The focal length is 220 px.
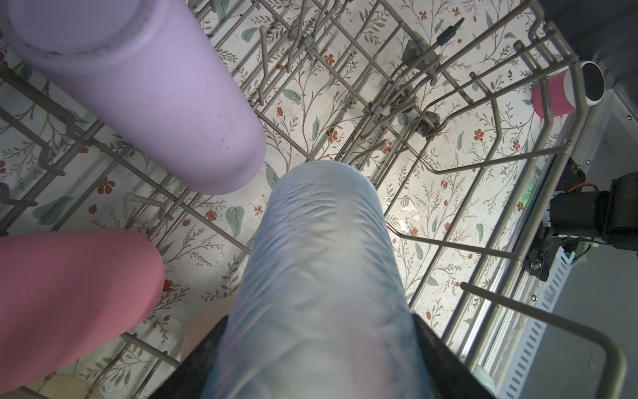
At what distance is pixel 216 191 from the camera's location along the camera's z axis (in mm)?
189

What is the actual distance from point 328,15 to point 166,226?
271 mm

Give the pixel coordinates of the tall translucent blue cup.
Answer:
[321,276]

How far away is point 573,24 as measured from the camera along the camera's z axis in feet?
1.34

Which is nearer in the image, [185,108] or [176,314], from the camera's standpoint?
[185,108]

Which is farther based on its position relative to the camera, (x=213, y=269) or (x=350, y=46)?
(x=350, y=46)

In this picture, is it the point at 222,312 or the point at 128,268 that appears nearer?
the point at 128,268

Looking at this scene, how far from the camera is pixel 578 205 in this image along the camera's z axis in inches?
12.76

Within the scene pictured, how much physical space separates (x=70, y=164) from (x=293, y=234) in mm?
260

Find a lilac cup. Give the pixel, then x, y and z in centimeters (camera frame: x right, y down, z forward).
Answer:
(145, 93), at (-7.2, -4.1, 9.2)

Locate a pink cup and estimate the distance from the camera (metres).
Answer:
(69, 293), 0.111 metres

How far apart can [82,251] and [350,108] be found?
27.7cm

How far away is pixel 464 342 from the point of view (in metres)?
0.32

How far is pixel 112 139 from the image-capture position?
0.723 ft

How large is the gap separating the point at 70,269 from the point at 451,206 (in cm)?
38.4

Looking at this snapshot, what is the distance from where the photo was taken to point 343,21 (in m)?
0.29

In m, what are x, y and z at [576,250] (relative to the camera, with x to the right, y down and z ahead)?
(0.444, 0.082, 0.384)

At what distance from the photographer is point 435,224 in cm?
31.6

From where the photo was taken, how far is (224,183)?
18.0 centimetres

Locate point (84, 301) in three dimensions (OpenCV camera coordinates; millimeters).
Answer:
(-124, 50, 117)
